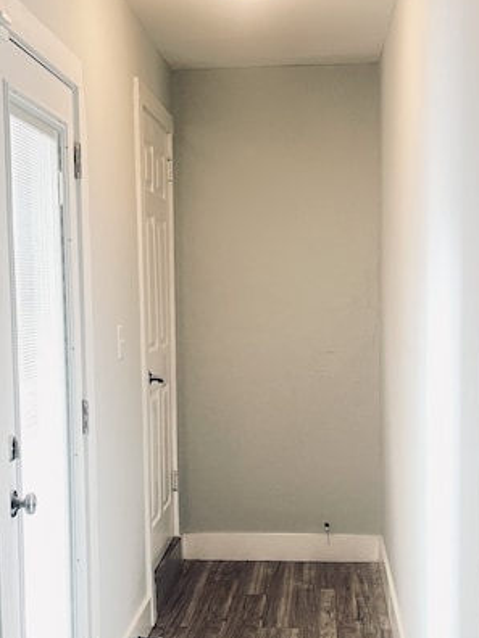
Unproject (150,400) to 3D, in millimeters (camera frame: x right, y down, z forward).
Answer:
(-384, 354, 4499)

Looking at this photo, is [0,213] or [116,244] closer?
[0,213]

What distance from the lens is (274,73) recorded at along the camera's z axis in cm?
515

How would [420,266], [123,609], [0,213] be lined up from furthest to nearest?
[123,609] > [420,266] > [0,213]

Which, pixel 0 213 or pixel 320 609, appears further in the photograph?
pixel 320 609

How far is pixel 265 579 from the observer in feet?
16.0

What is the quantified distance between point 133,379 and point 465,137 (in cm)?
213

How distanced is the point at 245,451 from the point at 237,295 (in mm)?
786

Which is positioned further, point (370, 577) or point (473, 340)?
point (370, 577)

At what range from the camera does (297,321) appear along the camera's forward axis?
17.0 ft

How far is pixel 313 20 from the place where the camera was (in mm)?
4252

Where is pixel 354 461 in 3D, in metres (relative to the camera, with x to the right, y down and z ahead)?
(0.57, 0.71, 5.18)

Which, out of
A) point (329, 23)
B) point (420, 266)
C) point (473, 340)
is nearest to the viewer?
point (473, 340)

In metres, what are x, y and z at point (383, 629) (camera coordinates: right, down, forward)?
(0.57, 1.24, 4.12)

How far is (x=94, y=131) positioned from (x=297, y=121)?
1.98 metres

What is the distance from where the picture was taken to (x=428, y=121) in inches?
110

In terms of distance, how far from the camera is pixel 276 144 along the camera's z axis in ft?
16.9

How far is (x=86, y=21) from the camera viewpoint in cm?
326

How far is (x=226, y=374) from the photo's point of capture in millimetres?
5227

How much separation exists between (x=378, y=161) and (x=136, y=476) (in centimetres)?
209

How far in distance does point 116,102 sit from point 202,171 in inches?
57.0

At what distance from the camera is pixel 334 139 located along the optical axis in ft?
16.9

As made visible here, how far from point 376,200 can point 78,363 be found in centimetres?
248
